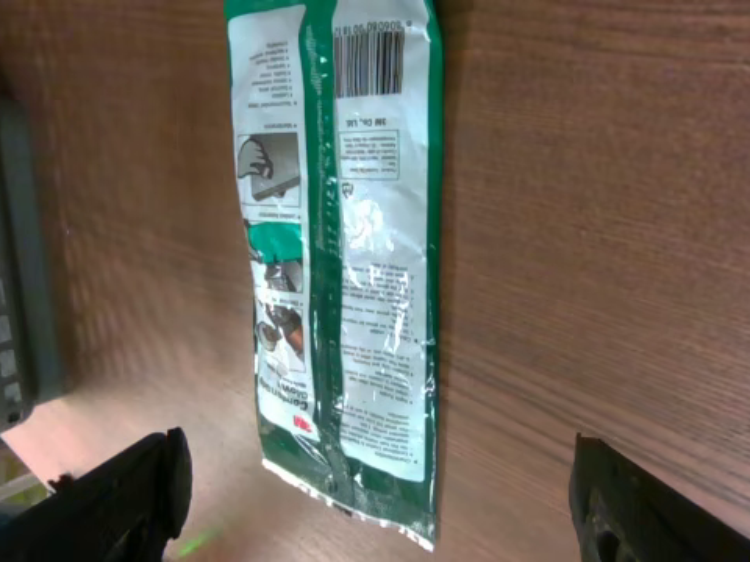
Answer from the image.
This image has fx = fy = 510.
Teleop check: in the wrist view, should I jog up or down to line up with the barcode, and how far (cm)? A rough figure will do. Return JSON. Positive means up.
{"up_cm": 7}
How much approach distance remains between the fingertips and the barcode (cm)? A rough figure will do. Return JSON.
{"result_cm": 18}
